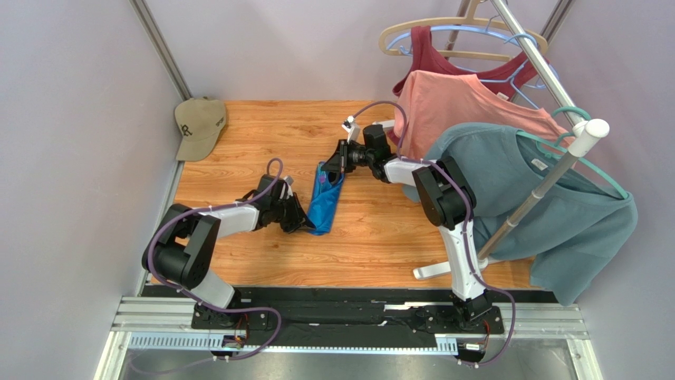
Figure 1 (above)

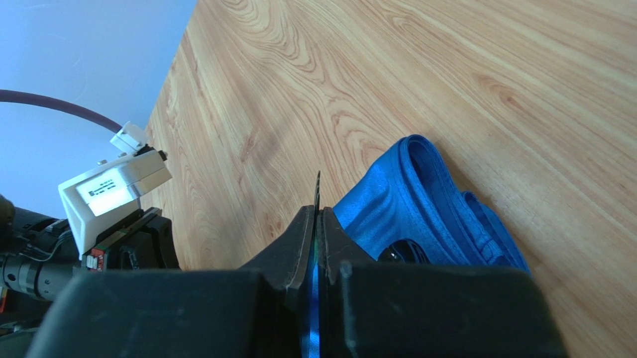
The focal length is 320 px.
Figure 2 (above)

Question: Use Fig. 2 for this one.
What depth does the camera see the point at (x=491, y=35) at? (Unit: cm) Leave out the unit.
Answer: 15.2

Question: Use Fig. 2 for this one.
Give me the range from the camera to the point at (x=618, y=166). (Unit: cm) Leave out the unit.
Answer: 11.2

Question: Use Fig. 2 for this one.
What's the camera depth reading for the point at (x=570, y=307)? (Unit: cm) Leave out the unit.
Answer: 11.6

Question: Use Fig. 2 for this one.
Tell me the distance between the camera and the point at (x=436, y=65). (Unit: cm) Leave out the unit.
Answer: 17.1

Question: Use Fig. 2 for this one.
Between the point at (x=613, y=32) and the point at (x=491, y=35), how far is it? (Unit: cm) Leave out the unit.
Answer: 4.5

